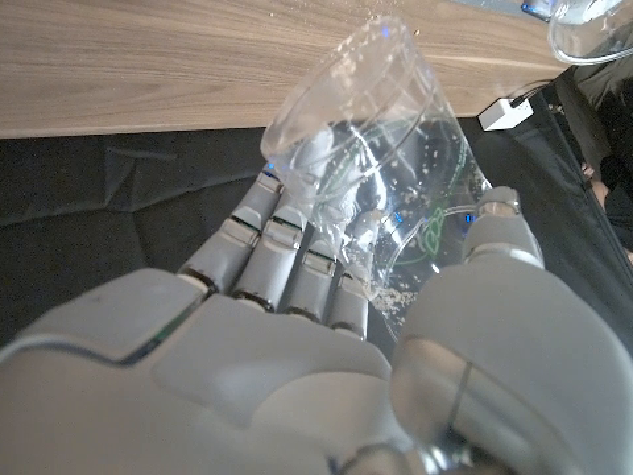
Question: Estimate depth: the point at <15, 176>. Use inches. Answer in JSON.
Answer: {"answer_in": 16.7}

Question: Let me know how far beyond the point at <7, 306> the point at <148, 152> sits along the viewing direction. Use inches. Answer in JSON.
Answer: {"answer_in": 4.2}

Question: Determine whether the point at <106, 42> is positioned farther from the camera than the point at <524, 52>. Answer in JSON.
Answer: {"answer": false}

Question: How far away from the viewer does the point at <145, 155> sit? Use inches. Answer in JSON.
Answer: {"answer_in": 19.2}

